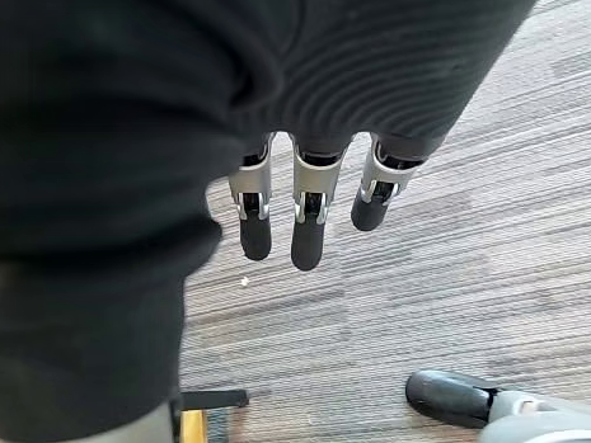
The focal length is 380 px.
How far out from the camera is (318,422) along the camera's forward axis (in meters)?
0.538

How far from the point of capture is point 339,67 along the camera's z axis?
0.067 m

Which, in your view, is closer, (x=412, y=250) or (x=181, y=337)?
(x=181, y=337)

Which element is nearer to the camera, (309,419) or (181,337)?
(181,337)

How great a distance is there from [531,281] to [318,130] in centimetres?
54.4

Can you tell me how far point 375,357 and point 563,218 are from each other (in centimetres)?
31.5

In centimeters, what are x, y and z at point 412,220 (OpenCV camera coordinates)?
(18.0, -0.1, 60.2)

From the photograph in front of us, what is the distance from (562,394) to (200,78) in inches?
22.92

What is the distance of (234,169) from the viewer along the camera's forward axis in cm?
6.4

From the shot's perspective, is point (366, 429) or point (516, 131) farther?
point (516, 131)

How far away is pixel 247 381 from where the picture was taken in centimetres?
59.4

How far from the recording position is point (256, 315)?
63.0 cm

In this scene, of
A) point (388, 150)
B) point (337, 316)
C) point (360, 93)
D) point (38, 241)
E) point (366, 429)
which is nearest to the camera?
point (38, 241)

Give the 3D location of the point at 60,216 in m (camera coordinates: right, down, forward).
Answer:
(-0.027, -0.001, 0.043)

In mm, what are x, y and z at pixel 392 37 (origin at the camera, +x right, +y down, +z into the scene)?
(14, -27, 62)

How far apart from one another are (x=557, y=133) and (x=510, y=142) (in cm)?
5.9

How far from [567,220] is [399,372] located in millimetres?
304

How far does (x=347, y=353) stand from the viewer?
560mm

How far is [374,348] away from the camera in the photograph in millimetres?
551

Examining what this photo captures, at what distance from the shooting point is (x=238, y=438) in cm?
56.5

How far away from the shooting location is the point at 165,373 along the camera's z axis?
58 millimetres

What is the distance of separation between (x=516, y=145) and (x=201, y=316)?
1.868 ft

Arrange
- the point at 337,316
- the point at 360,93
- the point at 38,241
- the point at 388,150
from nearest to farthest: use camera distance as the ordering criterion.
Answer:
1. the point at 38,241
2. the point at 360,93
3. the point at 388,150
4. the point at 337,316
